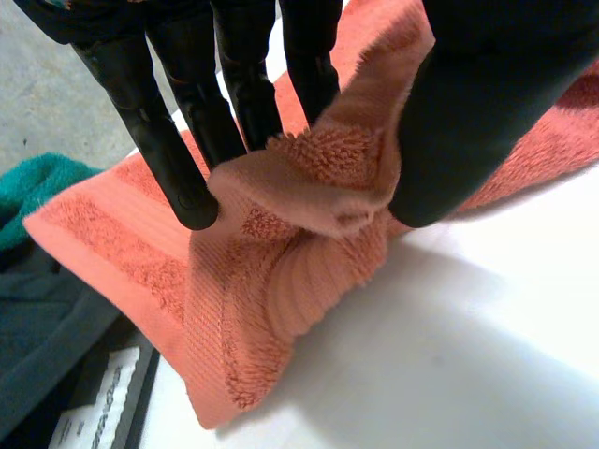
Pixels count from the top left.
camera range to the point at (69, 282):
220 mm
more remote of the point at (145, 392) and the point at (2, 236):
the point at (2, 236)
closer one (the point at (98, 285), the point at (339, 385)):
the point at (339, 385)
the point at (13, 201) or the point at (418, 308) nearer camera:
the point at (418, 308)
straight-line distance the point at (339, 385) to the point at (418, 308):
41 mm
